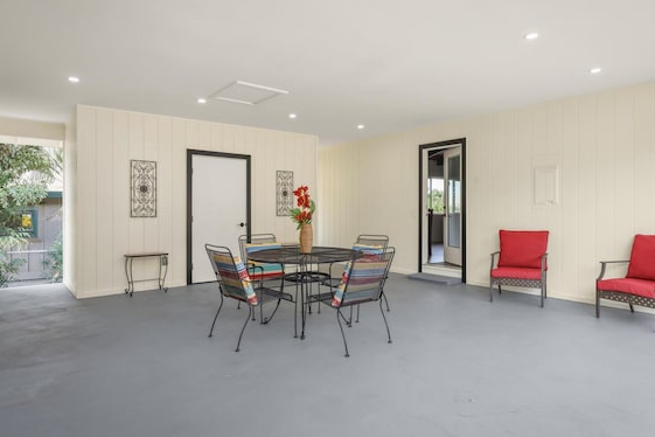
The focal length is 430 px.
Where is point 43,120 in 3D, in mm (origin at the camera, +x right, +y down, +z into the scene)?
(-4435, -1529, 6784)

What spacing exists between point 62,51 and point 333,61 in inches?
97.9

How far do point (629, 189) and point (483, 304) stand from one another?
2160mm

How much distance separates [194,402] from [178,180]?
4658 mm

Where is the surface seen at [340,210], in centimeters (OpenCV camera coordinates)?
(29, -17, 945)

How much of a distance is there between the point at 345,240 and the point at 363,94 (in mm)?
4459

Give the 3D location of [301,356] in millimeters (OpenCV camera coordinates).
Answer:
(-200, 1089, 3372)

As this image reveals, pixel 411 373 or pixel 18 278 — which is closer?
pixel 411 373

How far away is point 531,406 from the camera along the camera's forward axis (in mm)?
2477

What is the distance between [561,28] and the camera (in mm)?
3342

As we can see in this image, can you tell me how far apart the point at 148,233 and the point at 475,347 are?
16.1ft

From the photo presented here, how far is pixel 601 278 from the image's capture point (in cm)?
485

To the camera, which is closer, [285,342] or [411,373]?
[411,373]

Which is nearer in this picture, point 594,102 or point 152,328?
point 152,328

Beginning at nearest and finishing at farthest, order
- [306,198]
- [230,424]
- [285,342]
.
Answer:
[230,424]
[285,342]
[306,198]

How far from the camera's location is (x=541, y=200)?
5.73 m

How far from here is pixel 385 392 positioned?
8.87 ft

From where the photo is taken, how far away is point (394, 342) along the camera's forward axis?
369 cm

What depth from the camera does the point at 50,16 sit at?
324 cm

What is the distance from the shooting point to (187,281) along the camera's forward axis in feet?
22.0

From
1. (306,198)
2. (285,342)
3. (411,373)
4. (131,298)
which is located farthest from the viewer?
(131,298)

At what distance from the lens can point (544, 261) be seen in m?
5.27

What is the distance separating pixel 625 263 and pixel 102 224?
22.2 feet
